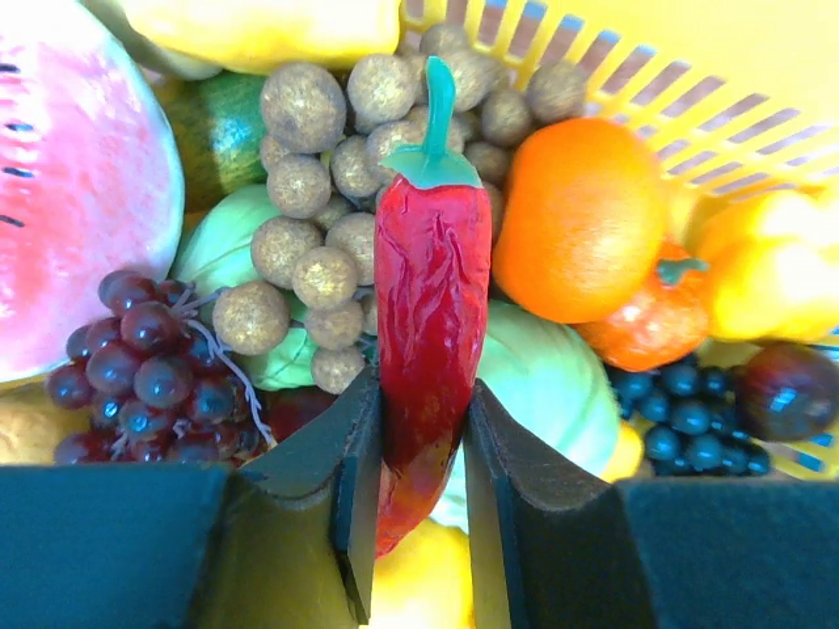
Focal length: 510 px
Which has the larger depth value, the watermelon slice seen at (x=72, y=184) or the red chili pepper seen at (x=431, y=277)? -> watermelon slice
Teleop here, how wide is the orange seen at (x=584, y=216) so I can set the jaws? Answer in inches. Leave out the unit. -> 2.3
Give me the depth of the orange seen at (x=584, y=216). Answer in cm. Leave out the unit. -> 17.0
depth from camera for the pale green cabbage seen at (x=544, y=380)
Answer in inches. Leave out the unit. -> 7.4
